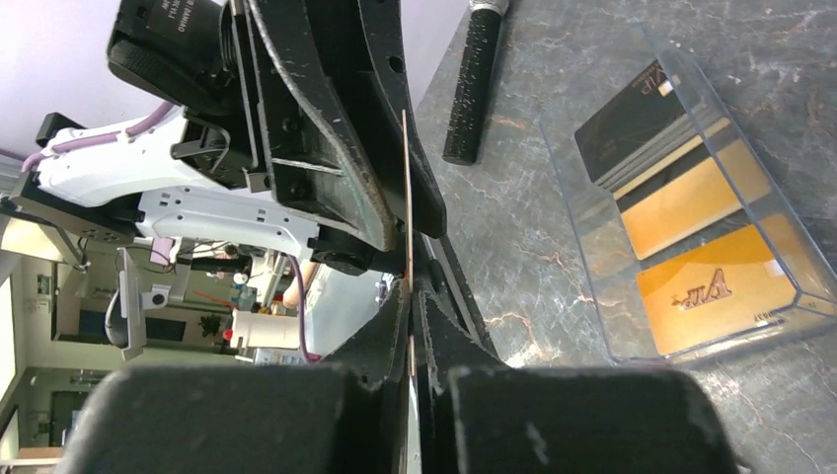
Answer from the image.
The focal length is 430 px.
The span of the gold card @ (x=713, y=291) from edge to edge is 5.0 centimeters.
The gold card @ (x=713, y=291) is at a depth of 23.8 centimeters.
